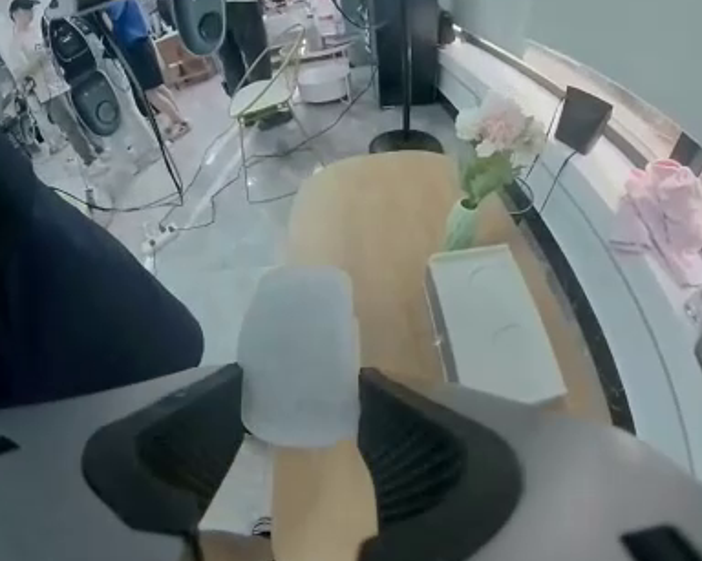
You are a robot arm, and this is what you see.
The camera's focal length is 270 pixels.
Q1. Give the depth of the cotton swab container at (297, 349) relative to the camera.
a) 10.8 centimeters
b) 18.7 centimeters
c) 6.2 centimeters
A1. a

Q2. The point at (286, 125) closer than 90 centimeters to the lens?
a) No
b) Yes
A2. a

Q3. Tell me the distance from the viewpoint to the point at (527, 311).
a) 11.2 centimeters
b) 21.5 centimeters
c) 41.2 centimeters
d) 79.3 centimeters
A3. c

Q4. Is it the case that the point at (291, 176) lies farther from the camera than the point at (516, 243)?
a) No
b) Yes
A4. b

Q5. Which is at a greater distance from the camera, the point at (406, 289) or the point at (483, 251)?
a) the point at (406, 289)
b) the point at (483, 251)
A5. a

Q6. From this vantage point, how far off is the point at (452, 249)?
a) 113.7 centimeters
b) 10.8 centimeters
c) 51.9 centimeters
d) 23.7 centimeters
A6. c

